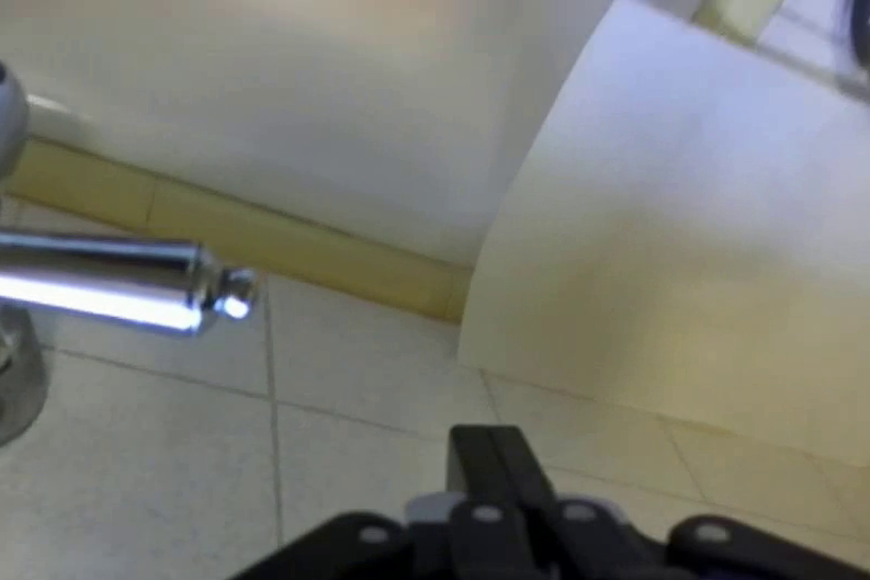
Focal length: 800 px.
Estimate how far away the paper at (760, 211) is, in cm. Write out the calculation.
True span ≈ 16.8 cm
Edges: (675, 417), (814, 83)
Apparent span = √((814 - 675)² + (417 - 83)²) = 362 px
Depth = focal length × true span / apparent span = 800 × 16.8 / 362 = 37.1 cm
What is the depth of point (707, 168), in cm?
36.5
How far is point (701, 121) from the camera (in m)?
0.349
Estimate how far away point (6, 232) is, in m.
0.156
